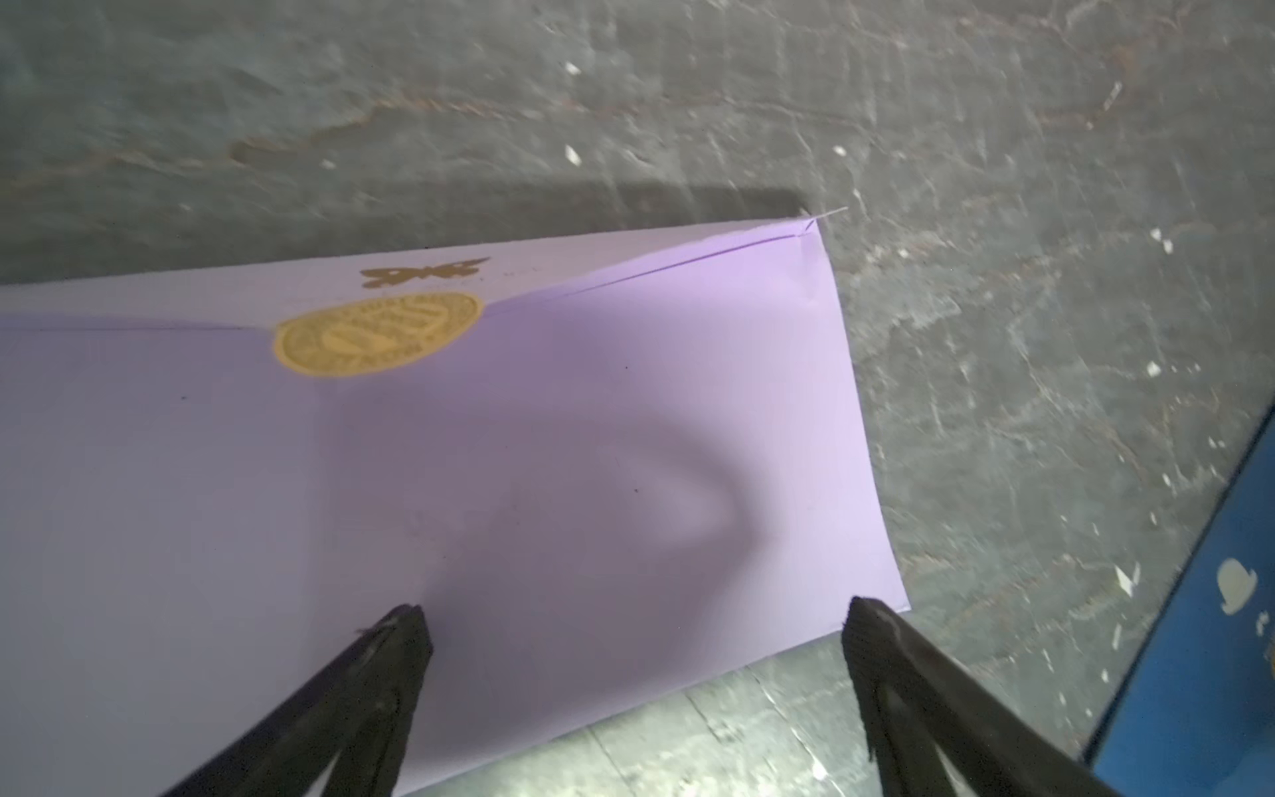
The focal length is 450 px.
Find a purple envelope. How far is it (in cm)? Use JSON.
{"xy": [552, 449], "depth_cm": 10.6}
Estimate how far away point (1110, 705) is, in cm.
14.3
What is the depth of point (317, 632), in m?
0.091
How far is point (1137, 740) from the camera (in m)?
0.143
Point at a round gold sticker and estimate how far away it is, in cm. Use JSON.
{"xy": [377, 332], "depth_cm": 10.1}
